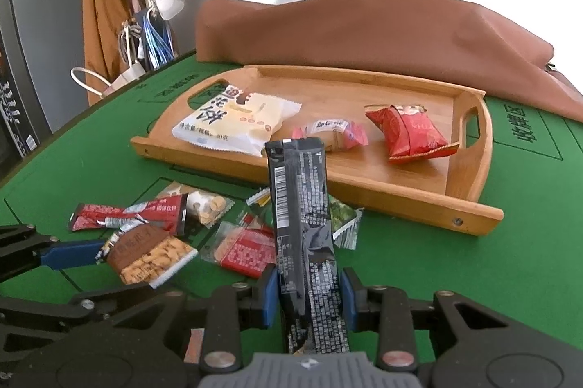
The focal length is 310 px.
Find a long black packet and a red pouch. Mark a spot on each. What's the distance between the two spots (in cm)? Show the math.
Long black packet: pixel (303, 232), depth: about 14.5 cm
Red pouch: pixel (412, 131), depth: about 23.9 cm
Offset across the image: about 11.3 cm
Depth offset = 23.9 - 14.5 = 9.4 cm
Total distance = sqrt(offset across the image^2 + depth offset^2) = sqrt(11.3^2 + 9.4^2) = 14.7 cm
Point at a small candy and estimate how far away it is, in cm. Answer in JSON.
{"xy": [334, 134], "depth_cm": 26.6}
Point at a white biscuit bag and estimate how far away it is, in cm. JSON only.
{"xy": [236, 117], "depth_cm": 28.1}
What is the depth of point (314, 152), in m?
0.162
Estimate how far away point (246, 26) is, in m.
0.533
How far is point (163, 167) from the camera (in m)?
0.312
